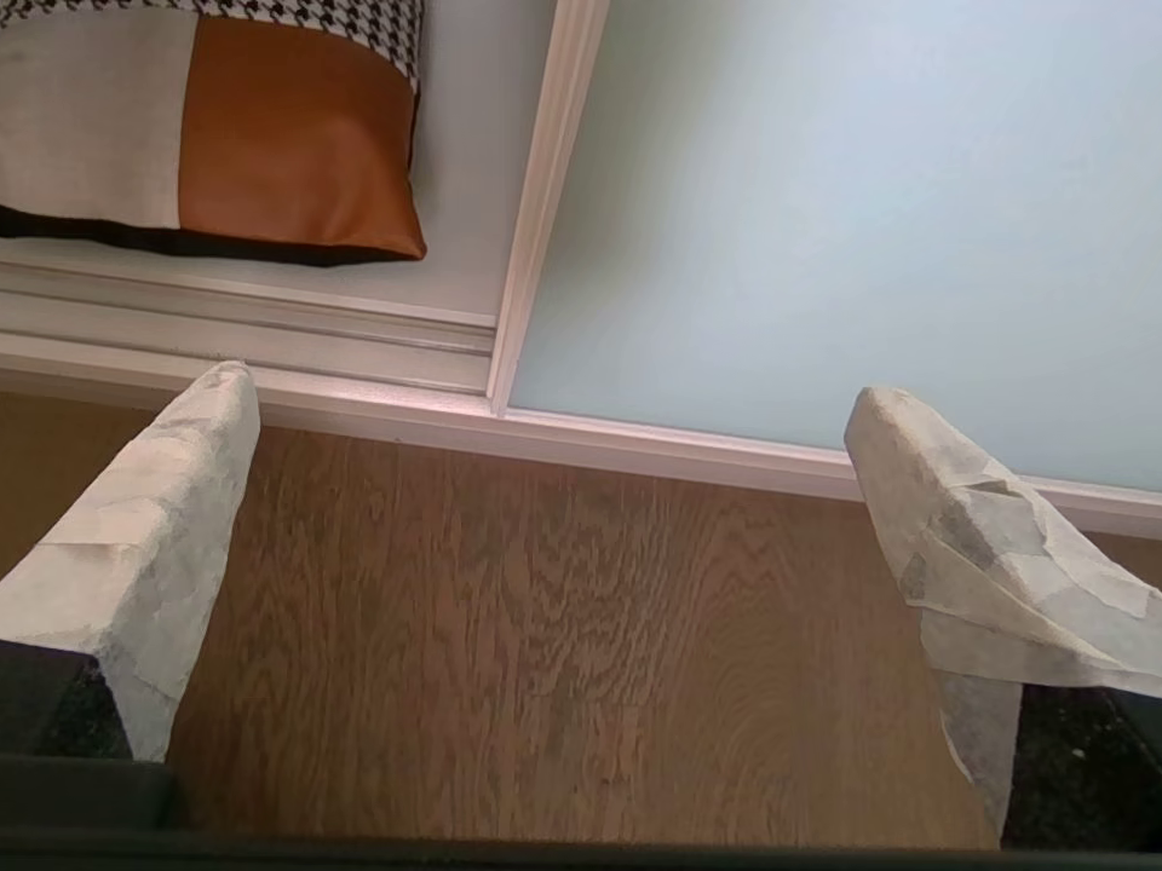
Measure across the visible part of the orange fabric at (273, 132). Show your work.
Actual size ≈ 18.3 cm
Edges: (183, 123), (409, 148)
Size in the image = √((409 - 183)² + (148 - 123)²) = 227 px
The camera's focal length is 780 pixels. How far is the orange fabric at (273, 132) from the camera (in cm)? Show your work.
Distance from the camera = focal length × actual size / size in the image = 780 × 18.3 / 227 = 62.9 cm
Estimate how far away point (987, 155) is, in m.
0.348
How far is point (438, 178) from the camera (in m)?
0.765
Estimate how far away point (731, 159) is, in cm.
36.7
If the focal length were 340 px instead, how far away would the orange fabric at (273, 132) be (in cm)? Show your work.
Distance from the camera = focal length × actual size / size in the image = 340 × 18.3 / 227 = 27.4 cm
